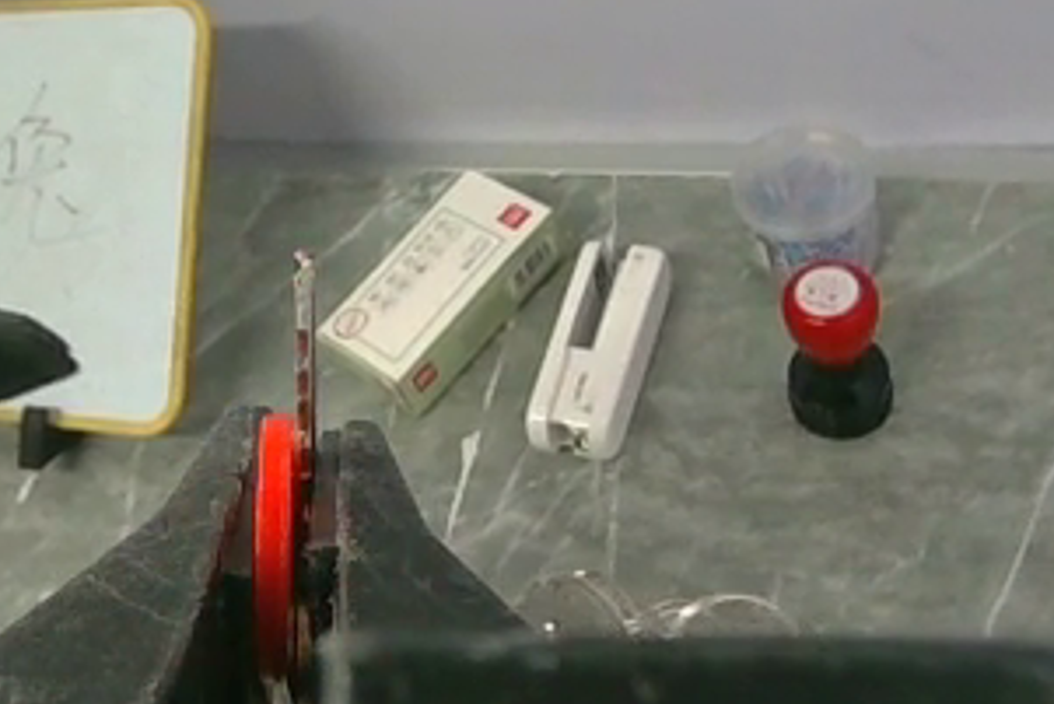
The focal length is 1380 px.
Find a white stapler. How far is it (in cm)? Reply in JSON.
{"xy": [611, 306], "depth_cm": 60.5}
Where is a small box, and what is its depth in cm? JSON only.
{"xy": [481, 250], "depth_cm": 63.7}
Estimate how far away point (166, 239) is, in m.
0.654
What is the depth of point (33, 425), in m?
0.666
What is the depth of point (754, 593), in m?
0.533
